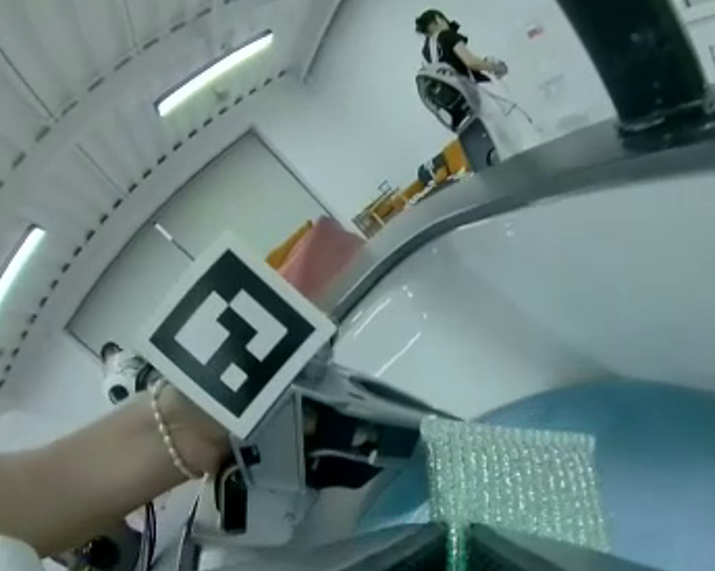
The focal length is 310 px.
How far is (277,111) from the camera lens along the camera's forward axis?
4.320 m

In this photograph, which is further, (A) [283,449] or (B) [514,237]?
(B) [514,237]

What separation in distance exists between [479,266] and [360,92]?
4333mm

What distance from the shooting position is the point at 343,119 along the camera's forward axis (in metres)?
4.431

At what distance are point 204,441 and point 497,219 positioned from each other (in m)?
0.229

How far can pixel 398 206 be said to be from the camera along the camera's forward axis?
4270mm

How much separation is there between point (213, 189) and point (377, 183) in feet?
7.139

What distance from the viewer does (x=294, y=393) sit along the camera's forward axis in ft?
0.459

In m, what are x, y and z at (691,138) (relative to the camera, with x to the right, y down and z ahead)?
(0.125, -0.073, 0.083)

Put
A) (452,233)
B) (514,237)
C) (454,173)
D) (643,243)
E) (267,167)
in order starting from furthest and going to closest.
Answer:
(267,167), (454,173), (452,233), (514,237), (643,243)

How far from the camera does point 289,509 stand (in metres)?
0.152

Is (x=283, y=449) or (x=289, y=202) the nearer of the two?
(x=283, y=449)

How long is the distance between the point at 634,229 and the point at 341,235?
1.277 metres

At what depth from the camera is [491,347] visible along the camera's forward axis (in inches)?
9.57

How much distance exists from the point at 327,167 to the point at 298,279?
11.897 ft

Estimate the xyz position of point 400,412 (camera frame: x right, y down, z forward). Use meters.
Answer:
(0.022, 0.071, 0.167)

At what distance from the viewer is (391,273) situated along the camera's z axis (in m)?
0.298

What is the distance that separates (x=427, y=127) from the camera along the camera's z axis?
354.8 cm

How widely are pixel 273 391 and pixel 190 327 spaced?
0.148ft

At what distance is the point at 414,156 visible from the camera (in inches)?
157.73

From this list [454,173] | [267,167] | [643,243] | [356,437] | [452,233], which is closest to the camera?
[643,243]

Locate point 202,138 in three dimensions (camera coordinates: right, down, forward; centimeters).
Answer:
(-202.3, -193.1, 412.2)

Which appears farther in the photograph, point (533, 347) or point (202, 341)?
point (533, 347)
